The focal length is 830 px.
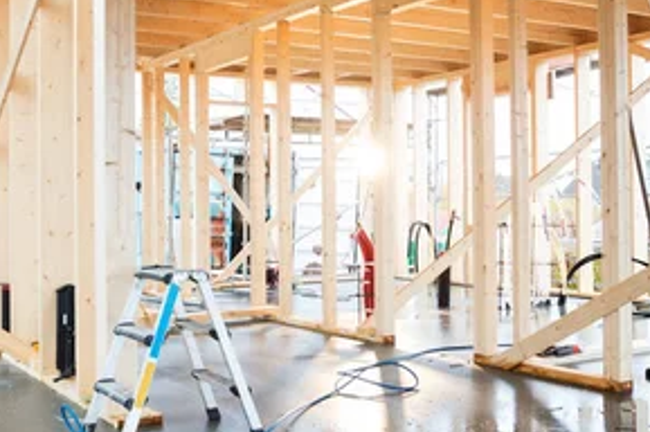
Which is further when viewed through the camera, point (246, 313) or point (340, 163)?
point (340, 163)

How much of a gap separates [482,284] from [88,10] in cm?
324

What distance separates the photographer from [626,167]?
5.10 meters

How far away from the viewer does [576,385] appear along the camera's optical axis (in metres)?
5.31

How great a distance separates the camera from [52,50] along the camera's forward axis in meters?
4.98

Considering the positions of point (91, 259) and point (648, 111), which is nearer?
point (91, 259)

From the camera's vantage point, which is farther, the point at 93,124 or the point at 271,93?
the point at 271,93

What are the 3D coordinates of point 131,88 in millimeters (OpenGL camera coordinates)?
(-980, 645, -4086)

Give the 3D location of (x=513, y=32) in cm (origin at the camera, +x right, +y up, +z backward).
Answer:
(123, 122, -569)

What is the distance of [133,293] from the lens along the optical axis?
154 inches

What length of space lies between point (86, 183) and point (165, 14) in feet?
13.0

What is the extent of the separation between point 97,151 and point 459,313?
5539 mm

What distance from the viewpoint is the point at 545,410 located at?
4642mm

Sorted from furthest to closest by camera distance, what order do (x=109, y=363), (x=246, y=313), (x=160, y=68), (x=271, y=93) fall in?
1. (x=271, y=93)
2. (x=160, y=68)
3. (x=246, y=313)
4. (x=109, y=363)

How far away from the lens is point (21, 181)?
6.01 m

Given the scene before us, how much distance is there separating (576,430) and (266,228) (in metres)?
4.56

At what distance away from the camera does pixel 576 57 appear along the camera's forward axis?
10.2 metres

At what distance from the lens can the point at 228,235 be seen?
12.0m

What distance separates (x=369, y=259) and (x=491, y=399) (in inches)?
157

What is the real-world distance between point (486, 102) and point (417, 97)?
6.46 m

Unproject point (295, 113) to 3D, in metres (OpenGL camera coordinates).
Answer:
(-0.61, 2.03, -16.38)

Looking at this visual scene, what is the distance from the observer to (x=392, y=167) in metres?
6.68

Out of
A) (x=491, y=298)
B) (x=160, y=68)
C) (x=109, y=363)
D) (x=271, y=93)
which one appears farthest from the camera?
(x=271, y=93)
